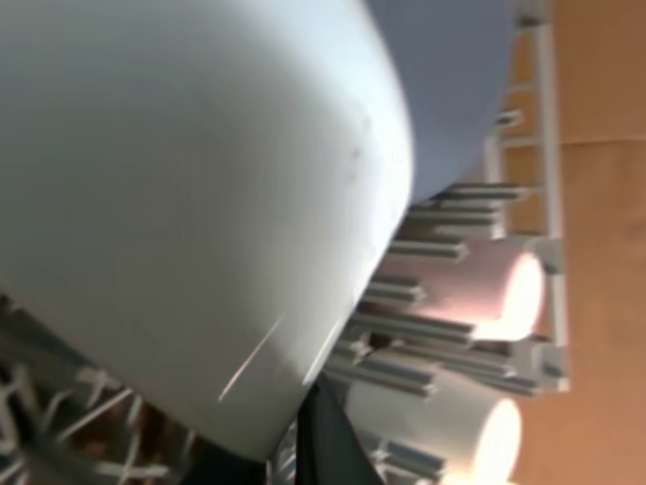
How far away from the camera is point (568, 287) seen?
0.518 m

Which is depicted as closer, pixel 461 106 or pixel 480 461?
pixel 461 106

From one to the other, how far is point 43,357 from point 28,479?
0.045m

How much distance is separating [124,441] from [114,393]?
2.2 centimetres

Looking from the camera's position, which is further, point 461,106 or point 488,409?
point 488,409

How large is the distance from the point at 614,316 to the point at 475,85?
338 mm

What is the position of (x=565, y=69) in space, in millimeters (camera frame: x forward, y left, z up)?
(444, -195, 141)

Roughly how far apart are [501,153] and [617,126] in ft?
0.302

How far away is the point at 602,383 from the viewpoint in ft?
1.753

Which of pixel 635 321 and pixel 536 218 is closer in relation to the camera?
pixel 536 218

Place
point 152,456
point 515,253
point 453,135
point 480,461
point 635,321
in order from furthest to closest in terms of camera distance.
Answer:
point 635,321
point 515,253
point 480,461
point 453,135
point 152,456

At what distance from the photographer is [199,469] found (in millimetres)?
60

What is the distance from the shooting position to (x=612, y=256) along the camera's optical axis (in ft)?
1.605

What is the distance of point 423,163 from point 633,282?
34.4cm

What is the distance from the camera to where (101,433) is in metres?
0.210

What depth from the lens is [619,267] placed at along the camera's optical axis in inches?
19.27

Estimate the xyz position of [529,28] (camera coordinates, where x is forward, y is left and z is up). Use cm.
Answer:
(39.4, -14.9, 15.6)

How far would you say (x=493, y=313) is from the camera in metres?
0.341

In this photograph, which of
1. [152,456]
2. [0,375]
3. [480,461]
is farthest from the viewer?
[480,461]

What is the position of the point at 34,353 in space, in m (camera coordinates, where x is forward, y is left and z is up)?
(0.183, 0.105, -0.041)

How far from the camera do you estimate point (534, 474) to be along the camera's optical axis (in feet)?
2.002

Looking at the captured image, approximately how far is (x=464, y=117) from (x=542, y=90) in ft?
0.616

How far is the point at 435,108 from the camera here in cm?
23.7
